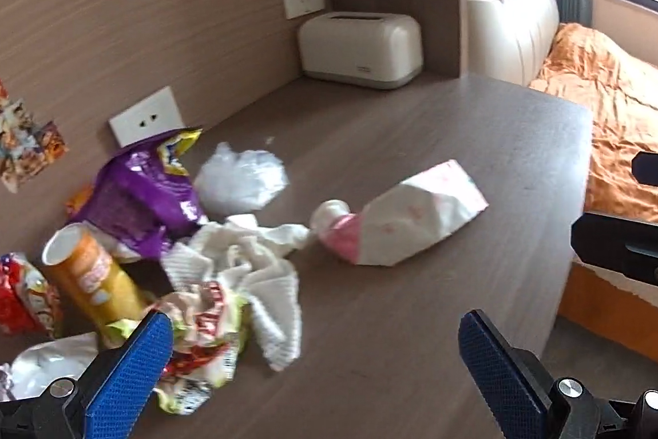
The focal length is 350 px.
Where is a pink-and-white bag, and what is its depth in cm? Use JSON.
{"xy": [417, 217], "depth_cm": 23.3}
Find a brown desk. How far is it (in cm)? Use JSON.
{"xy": [369, 380], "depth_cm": 18.3}
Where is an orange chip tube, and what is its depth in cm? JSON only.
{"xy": [95, 276], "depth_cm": 18.7}
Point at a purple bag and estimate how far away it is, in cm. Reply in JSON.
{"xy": [140, 197], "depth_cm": 23.3}
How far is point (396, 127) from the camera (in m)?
0.38
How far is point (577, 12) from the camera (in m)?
1.42
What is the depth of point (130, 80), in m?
0.34
